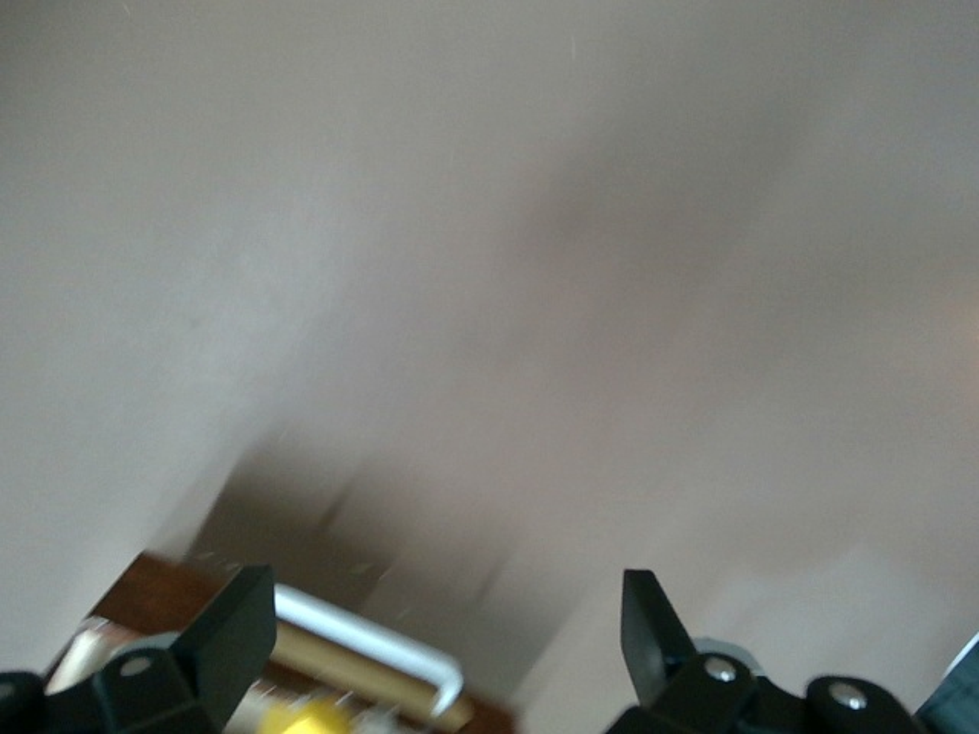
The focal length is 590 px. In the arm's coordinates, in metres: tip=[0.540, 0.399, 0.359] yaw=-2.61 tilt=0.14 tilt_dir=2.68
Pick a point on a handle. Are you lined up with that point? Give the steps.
Handle: at (375, 647)
Going straight down, the gripper lands at: (443, 341)
Error right in the image ≈ -0.056 m
Error up in the image ≈ -0.197 m
Image right, in the arm's axes = (cos(yaw), sin(yaw)) = (cos(-2.61), sin(-2.61)) = (-0.862, -0.507)
Image up, in the arm's axes = (-sin(yaw), cos(yaw)) = (0.507, -0.862)
Move = error right · image right + error up · image up = -0.056 · (-0.862, -0.507) + (-0.197) · (0.507, -0.862) = (-0.052, 0.198) m
Target = tip + move = (0.540, 0.399) + (-0.052, 0.198) = (0.488, 0.597) m
Distance to move = √((-0.052)² + 0.198²) = 0.205 m
Lined up (within 0.02 m)? 0.205 ≥ 0.02, so no
